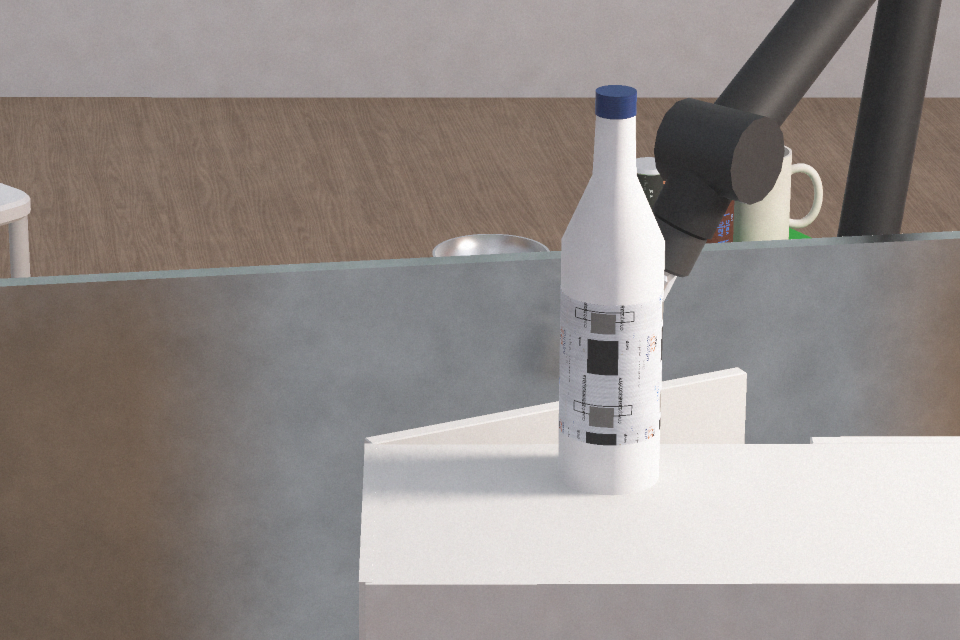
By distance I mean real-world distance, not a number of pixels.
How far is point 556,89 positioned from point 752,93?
13.069ft

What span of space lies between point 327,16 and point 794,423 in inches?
151.92

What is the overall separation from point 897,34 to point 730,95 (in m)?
0.322

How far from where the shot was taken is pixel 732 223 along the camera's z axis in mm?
3603

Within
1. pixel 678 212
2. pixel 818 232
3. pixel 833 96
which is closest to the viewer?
pixel 678 212

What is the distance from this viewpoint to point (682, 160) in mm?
2776

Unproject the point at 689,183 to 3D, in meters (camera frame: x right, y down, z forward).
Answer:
(0.177, -0.116, 2.776)

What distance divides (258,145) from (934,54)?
142.1 centimetres

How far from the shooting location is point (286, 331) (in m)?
2.859

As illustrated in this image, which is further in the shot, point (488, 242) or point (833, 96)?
point (833, 96)

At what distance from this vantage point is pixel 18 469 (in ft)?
9.395

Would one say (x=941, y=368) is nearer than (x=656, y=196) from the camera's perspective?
Yes

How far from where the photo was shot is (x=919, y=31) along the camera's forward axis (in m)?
3.064

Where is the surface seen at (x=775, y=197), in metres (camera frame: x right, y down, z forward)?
(0.331, -0.137, 3.672)

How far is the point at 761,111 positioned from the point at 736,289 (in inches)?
7.51

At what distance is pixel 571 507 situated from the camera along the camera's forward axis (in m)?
2.411

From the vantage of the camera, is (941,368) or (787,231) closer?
(941,368)

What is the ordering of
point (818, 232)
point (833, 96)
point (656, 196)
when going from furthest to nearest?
point (833, 96)
point (818, 232)
point (656, 196)

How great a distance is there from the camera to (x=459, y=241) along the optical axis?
364.4cm

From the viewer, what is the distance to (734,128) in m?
2.751

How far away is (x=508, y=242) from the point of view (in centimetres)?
365.2

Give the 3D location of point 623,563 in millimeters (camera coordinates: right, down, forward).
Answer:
(102, 172, 2320)

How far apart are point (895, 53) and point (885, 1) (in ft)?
0.164
